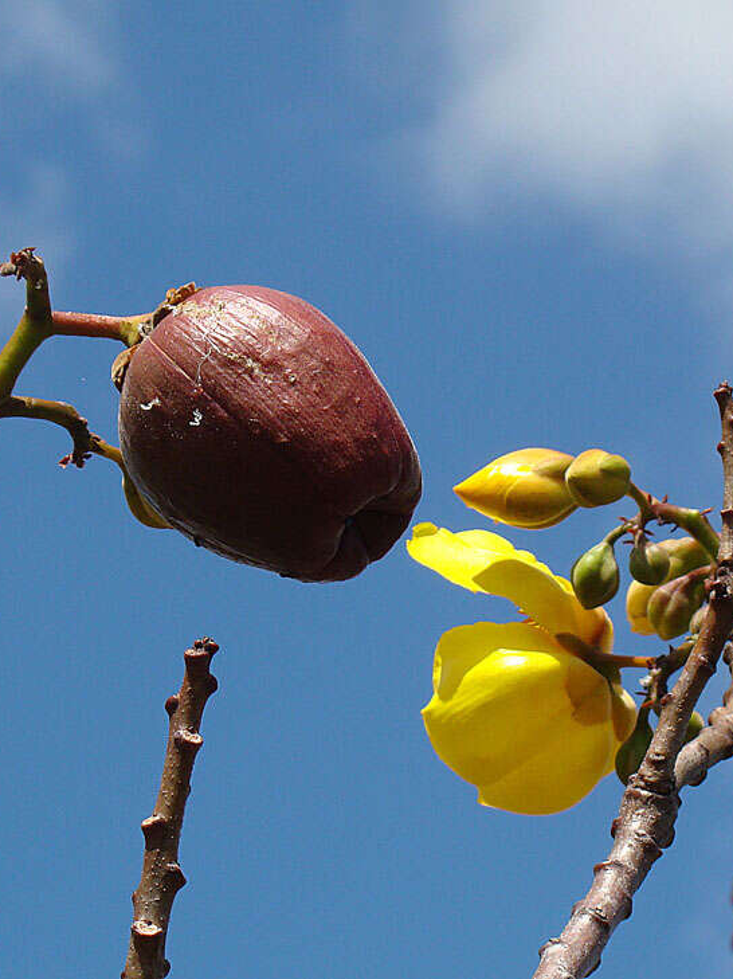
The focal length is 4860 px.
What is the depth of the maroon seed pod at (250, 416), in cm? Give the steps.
Endpoints: (119, 445), (416, 447)
Physical span ≈ 7.0 cm
Apparent span = √((416 − 119)² + (447 − 445)²) = 297 px
Distance = focal length × physical span ÷ apparent span = 4860 × 7.0 ÷ 297 = 114.5 cm
